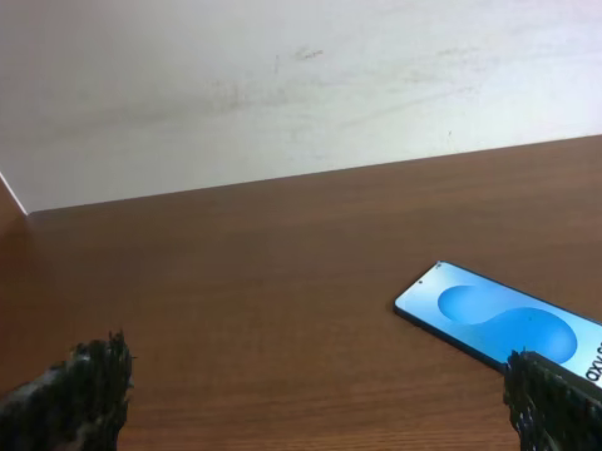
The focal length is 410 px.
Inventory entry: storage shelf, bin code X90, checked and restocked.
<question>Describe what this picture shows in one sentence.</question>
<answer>A flat blue box with dark sides lies on a brown wooden surface in front of a pale wall, with dark gripper fingers at the lower corners.</answer>
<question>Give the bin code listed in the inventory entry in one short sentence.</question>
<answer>The bin code is X90.</answer>
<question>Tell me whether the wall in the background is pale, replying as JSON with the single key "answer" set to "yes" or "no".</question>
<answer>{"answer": "yes"}</answer>
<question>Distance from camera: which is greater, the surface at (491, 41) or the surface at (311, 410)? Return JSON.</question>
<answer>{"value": "surface at (491, 41)"}</answer>
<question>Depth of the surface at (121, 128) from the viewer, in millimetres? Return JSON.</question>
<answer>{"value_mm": 623}</answer>
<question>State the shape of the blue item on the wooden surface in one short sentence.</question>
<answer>It is a flat rectangular box.</answer>
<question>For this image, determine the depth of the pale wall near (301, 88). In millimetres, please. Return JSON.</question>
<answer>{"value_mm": 568}</answer>
